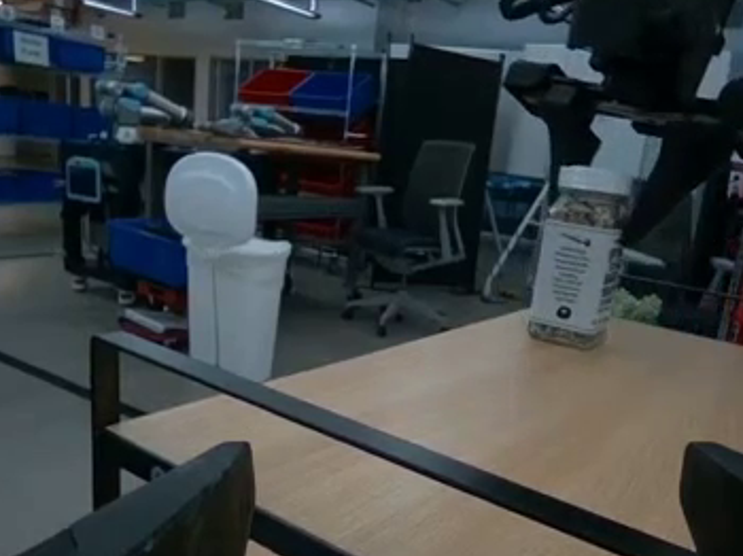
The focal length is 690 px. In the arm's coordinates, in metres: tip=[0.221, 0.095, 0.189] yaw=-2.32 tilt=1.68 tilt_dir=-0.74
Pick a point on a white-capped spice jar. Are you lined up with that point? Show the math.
White-capped spice jar: pixel (578, 259)
Going straight down, the gripper lands: below the image
Offset right in the image ≈ 0.088 m
Offset up in the image ≈ 0.317 m
Image right, in the arm's axes = (cos(yaw), sin(yaw)) = (cos(-2.32), sin(-2.32)) = (-0.681, -0.732)
Image up, in the arm's axes = (-sin(yaw), cos(yaw)) = (0.732, -0.681)
Move = offset right × image right + offset up × image up = 0.088 × (-0.681, -0.732) + 0.317 × (0.732, -0.681) = (0.172, -0.280) m
Goal = tip + move = (0.221, 0.095) + (0.172, -0.280) = (0.393, -0.185) m
Distance to move = √(0.172² + (-0.280)²) = 0.329 m
Lined up (within 0.02 m)? 0.329 ≥ 0.02, so no
